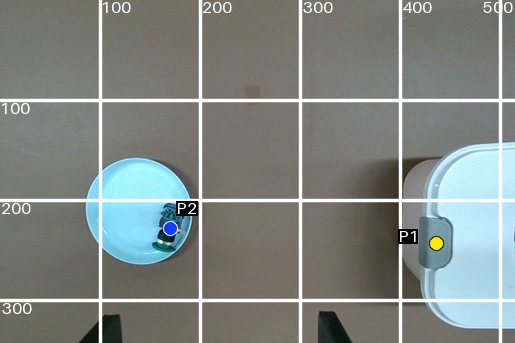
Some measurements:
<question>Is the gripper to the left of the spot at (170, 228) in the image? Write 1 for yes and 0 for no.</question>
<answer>0</answer>
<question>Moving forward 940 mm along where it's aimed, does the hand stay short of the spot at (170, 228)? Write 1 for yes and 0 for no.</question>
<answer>0</answer>
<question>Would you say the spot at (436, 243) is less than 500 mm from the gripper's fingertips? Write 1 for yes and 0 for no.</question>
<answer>1</answer>
